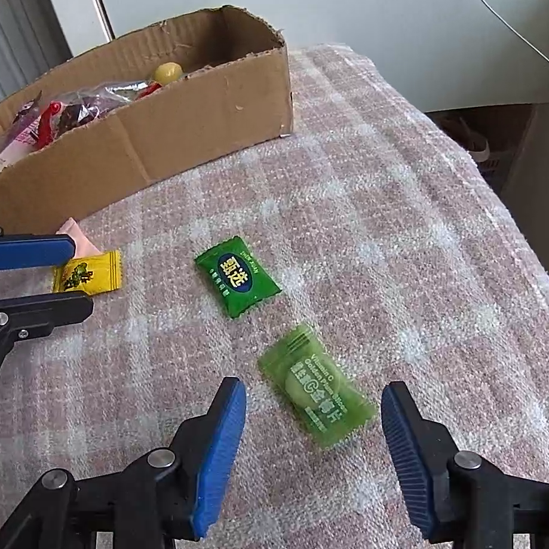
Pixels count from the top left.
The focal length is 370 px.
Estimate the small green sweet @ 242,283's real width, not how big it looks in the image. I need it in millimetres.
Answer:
about 22 millimetres
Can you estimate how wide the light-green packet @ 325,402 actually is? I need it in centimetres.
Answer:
about 2.2 centimetres
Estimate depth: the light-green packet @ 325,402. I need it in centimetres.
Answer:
about 13.3 centimetres
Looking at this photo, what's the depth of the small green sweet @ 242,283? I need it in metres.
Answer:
about 0.161 metres
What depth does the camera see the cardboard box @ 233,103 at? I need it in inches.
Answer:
about 7.3 inches
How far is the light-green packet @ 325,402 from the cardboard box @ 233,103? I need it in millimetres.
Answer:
about 165 millimetres
